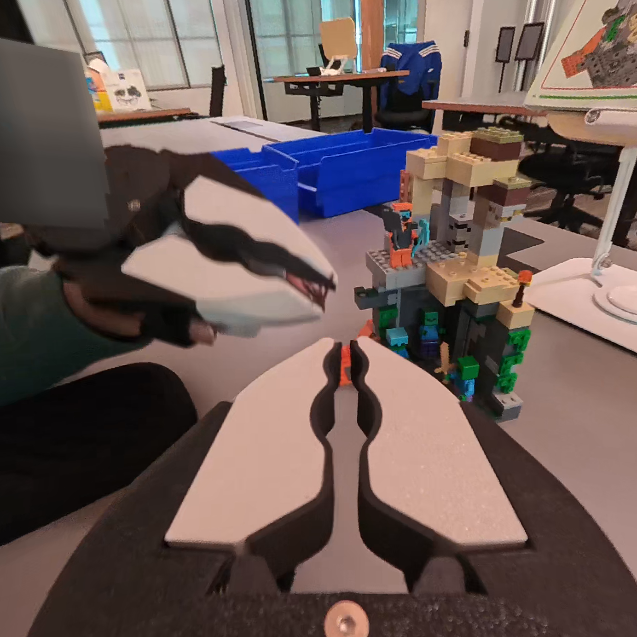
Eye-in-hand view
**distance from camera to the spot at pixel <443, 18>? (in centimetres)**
500.4 cm.

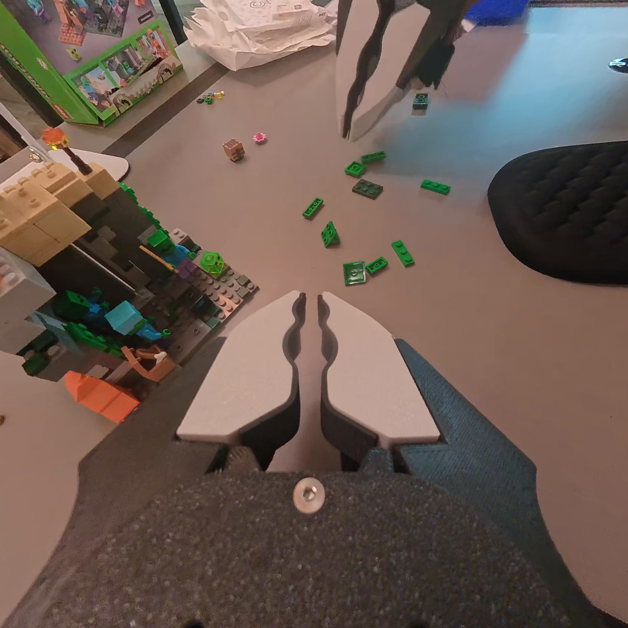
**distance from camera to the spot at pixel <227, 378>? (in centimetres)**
7.8 cm.

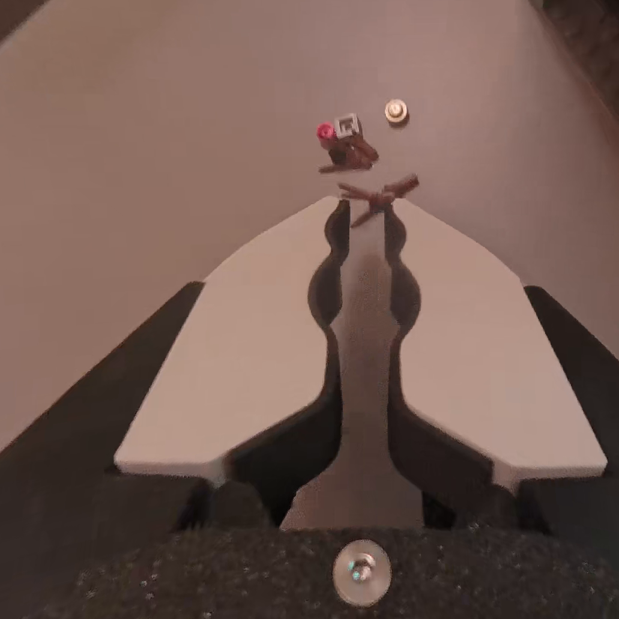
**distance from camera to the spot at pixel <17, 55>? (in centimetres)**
22.4 cm.

